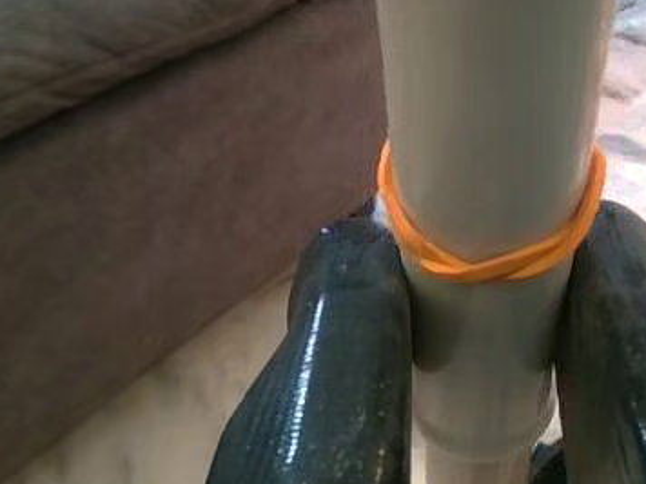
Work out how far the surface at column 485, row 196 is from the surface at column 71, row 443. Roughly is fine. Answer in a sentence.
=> The 3D distance between the surface at column 485, row 196 and the surface at column 71, row 443 comes to 99 centimetres.
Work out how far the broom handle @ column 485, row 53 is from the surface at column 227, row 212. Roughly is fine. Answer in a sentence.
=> The 3D distance between the broom handle @ column 485, row 53 and the surface at column 227, row 212 comes to 83 centimetres.
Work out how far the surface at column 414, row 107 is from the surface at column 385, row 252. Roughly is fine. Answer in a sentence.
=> The 3D distance between the surface at column 414, row 107 and the surface at column 385, row 252 comes to 2 centimetres.
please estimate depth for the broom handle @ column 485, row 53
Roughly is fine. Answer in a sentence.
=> The distance between the lens and the broom handle @ column 485, row 53 is 6 centimetres.
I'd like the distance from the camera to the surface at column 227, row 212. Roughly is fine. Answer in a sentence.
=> The depth of the surface at column 227, row 212 is 88 centimetres.
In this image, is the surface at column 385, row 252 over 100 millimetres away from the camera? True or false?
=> False.
